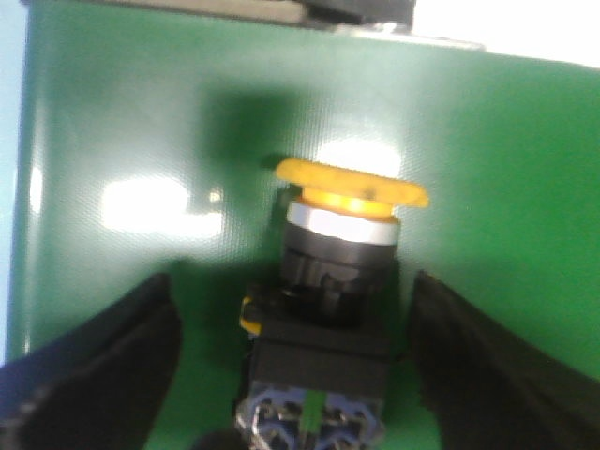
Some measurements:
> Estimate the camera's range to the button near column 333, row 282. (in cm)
10.5
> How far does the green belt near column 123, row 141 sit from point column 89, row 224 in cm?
2.6
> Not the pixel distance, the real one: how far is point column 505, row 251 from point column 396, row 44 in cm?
7.2
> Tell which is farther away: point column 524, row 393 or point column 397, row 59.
point column 397, row 59
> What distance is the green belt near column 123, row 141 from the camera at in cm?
13.4
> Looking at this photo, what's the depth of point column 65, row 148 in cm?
13.3
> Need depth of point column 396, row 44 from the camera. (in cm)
13.7
